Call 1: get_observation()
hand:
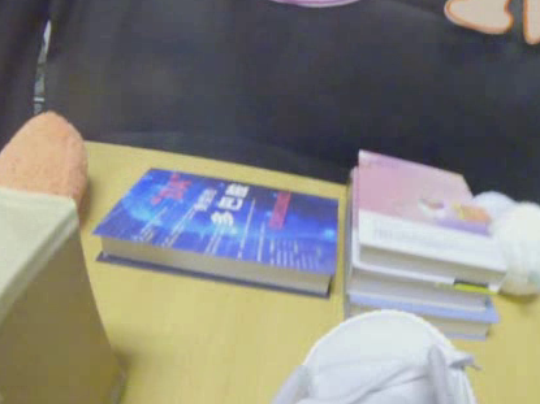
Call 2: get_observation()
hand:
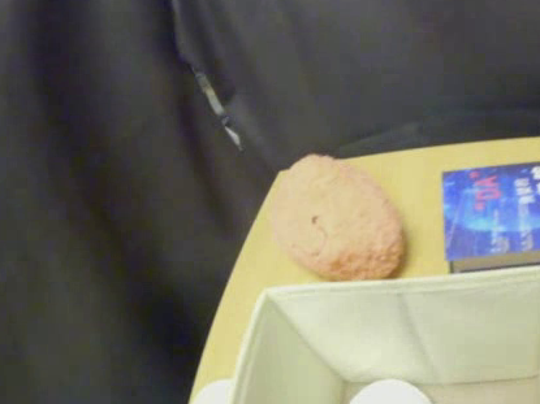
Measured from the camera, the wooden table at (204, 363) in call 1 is 353 mm away.
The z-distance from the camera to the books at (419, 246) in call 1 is 393 mm.
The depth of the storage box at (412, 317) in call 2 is 268 mm.
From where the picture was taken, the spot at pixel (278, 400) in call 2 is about 275 mm away.
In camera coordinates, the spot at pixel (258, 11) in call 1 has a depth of 681 mm.
